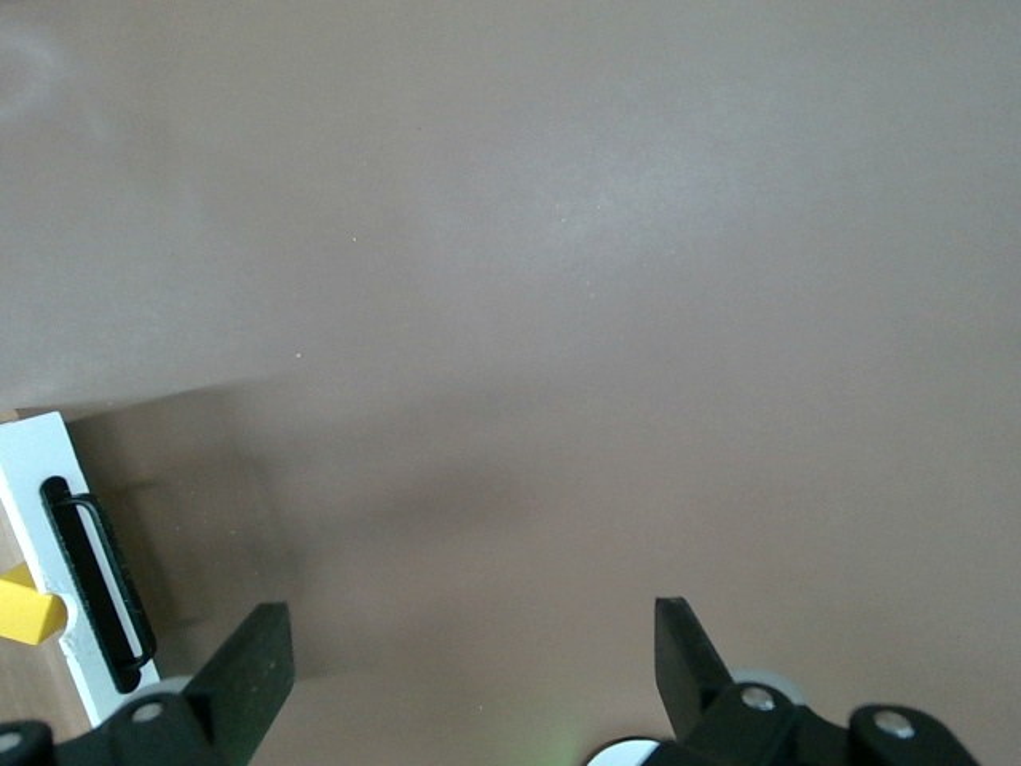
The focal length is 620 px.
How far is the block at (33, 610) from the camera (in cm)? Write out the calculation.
Real size ≈ 5.6 cm
Edge pixels: (33, 580), (33, 645)
Size in pixels = 645 − 580 = 65 px
Depth = focal length × real size ÷ size in pixels = 620 × 5.6 ÷ 65 = 53.4 cm
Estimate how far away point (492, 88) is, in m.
0.602
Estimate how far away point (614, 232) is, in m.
0.620
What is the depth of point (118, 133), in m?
0.621
